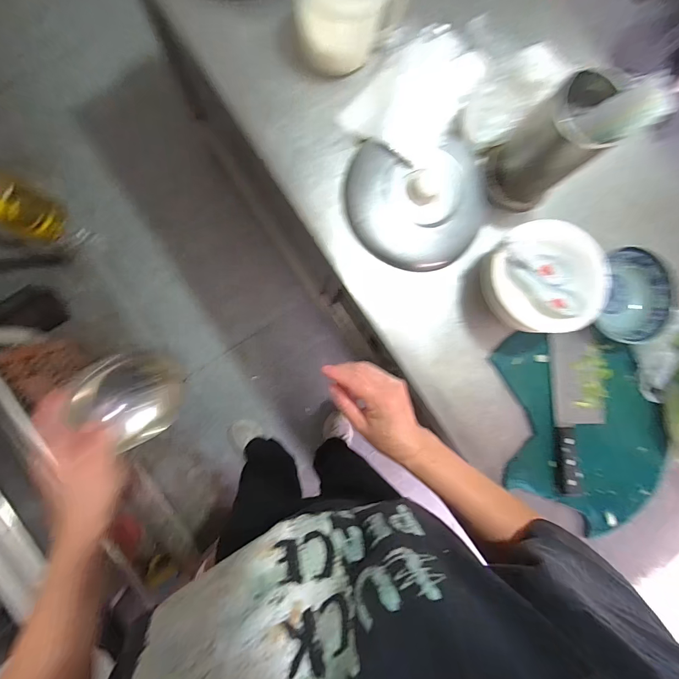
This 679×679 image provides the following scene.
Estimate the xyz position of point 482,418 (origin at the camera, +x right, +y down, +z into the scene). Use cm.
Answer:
(21.8, 12.0, 53.6)

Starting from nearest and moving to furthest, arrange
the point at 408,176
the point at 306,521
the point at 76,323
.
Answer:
the point at 306,521 → the point at 408,176 → the point at 76,323

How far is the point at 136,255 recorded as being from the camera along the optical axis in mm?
1236

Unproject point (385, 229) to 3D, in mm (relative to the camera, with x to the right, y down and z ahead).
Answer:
(68, -164, 524)

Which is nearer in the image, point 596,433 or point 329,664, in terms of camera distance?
point 329,664

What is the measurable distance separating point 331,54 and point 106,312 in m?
1.055

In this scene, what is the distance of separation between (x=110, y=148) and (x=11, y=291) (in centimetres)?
58.4

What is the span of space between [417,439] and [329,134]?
45.7 cm

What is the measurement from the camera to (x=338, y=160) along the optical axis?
1.734ft

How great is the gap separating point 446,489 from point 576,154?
17.09 inches

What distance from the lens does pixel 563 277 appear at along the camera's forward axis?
48.9 centimetres

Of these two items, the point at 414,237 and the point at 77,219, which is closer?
the point at 414,237

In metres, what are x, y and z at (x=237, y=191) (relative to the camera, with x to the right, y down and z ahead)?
(-0.341, -0.497, 1.185)

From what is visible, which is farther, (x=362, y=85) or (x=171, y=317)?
(x=171, y=317)

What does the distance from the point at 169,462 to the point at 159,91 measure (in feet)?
3.816

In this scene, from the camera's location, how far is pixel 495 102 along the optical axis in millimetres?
518

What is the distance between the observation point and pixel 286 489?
842mm

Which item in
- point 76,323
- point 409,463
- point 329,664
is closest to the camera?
point 329,664

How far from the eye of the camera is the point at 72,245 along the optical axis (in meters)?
1.215

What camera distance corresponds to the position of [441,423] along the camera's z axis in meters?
0.521

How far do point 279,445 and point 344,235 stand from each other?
845 mm

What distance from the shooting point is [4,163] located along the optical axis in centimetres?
120.9

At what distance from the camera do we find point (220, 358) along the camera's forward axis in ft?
4.025
